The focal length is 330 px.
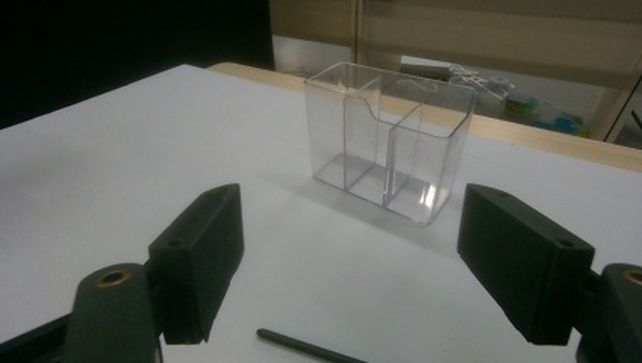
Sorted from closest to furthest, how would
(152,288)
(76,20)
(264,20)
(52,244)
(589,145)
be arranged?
(152,288)
(52,244)
(589,145)
(76,20)
(264,20)

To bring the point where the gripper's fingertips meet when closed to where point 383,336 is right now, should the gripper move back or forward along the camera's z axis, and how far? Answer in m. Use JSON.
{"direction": "forward", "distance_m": 0.098}

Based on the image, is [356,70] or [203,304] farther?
[356,70]

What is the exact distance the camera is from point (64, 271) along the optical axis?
26.5 cm

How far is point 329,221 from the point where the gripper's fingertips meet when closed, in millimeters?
184

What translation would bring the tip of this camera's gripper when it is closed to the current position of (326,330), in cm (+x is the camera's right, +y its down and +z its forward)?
(-0.5, 9.1, 10.4)

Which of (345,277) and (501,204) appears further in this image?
(345,277)

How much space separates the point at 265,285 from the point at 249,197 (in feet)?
0.349

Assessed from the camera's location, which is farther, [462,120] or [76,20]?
[76,20]

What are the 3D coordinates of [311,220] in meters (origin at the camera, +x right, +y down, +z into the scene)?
(-0.009, 0.035, 0.297)

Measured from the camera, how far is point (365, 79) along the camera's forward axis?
309 millimetres

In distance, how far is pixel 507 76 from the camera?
6.861ft

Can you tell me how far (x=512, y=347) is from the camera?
20.1cm

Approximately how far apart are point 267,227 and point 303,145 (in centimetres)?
13.5

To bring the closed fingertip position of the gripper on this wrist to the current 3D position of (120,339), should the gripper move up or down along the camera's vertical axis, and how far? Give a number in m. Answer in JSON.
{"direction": "down", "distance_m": 0.017}

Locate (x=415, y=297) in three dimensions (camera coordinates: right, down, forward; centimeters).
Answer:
(6.7, 8.2, 23.1)

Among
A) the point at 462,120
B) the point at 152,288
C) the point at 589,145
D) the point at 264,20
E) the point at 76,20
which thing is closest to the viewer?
the point at 152,288

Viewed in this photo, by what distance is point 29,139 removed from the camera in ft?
1.433

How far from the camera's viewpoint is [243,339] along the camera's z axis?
21.4 cm

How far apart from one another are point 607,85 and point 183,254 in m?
1.649

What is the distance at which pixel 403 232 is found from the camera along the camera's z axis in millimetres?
280

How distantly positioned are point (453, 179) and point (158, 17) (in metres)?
1.129

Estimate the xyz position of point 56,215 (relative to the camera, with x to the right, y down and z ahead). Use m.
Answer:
(-0.257, 0.033, 0.318)

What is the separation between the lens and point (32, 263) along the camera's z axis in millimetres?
272

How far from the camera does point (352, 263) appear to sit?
10.11 inches

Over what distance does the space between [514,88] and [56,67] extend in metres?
2.186

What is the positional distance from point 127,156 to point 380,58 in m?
1.831
